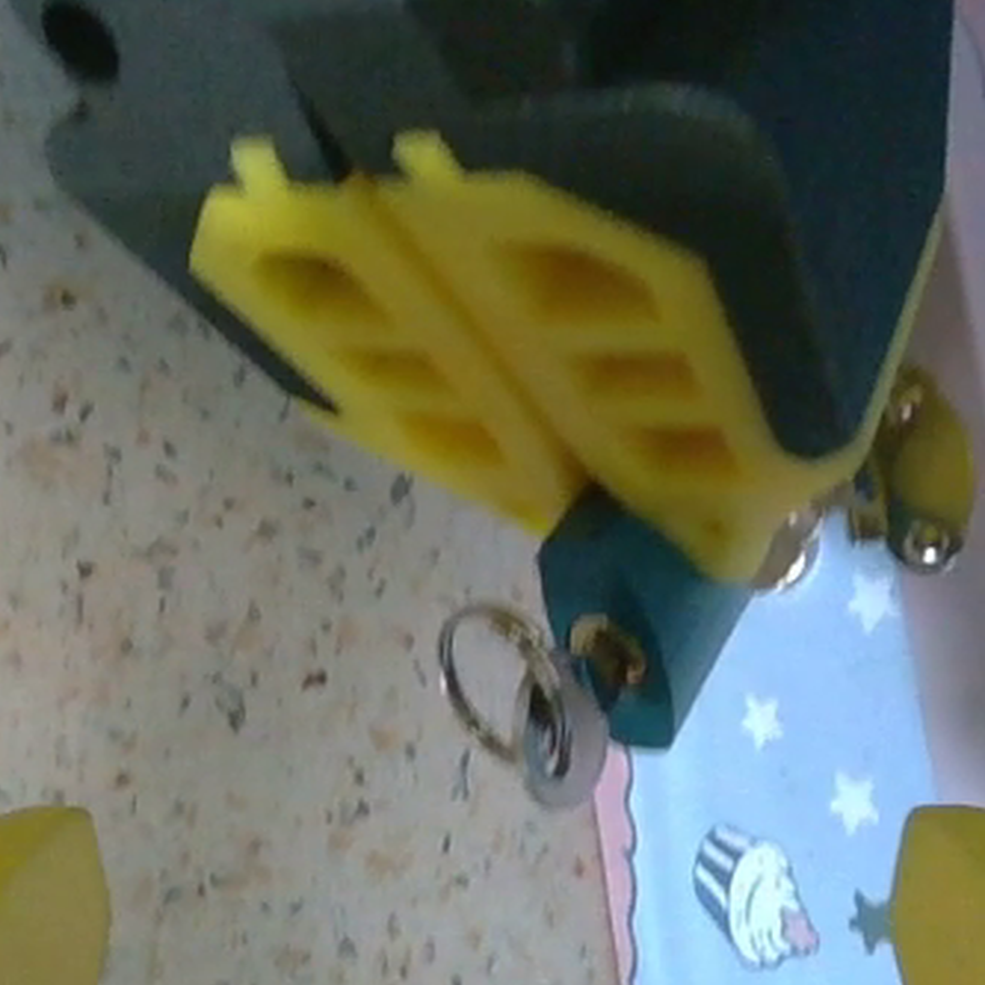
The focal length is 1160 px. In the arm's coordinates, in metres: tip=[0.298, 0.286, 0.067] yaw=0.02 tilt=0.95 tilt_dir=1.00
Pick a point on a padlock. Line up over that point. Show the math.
Padlock: at (646, 637)
Where the gripper would land: (203, 838)
Gap right in the image ≈ 0.013 m
Gap up in the image ≈ 0.018 m
Image right, in the arm's axes = (cos(yaw), sin(yaw)) = (cos(0.02), sin(0.02)) = (1.000, 0.020)
Image up, in the arm's axes = (-sin(yaw), cos(yaw)) = (-0.020, 1.000)
Move = gap right × image right + gap up × image up = 0.013 × (1.000, 0.020) + 0.018 × (-0.020, 1.000) = (0.013, 0.018) m
Goal = tip + move = (0.298, 0.286) + (0.013, 0.018) = (0.311, 0.304) m
Length of the move = √(0.013² + 0.018²) = 0.022 m
Lined up to begin with (within 0.02 m)? 0.022 ≥ 0.02, so no
